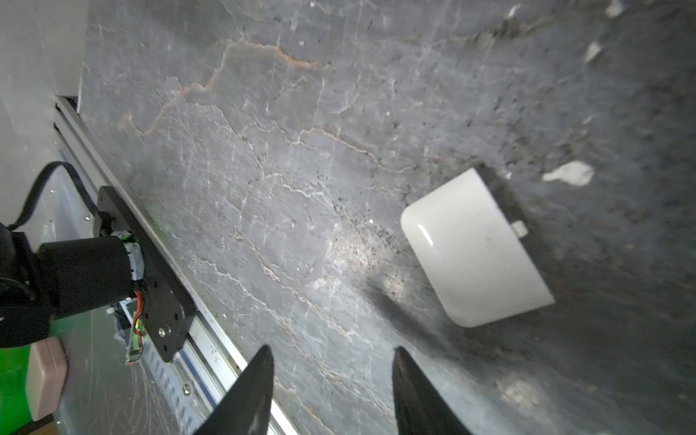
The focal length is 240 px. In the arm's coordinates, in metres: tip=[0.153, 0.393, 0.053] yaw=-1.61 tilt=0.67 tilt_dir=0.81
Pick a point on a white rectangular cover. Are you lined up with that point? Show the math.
White rectangular cover: at (474, 248)
Where the gripper would land if lowered straight down: (370, 315)
Error right in the picture ≈ 0.048 m
Error up in the picture ≈ 0.039 m
Picture right, in the arm's axes = (cos(yaw), sin(yaw)) = (cos(-1.61), sin(-1.61)) = (-0.039, -0.999)
Picture up, in the arm's axes = (-sin(yaw), cos(yaw)) = (0.999, -0.039)
Move = error right × picture right + error up × picture up = 0.048 × (-0.039, -0.999) + 0.039 × (0.999, -0.039) = (0.037, -0.049) m
New position = tip + move = (0.153, 0.393) + (0.037, -0.049) = (0.190, 0.344) m
Distance to move = √(0.037² + (-0.049)²) = 0.061 m
Lined up (within 0.02 m)? 0.061 ≥ 0.02, so no
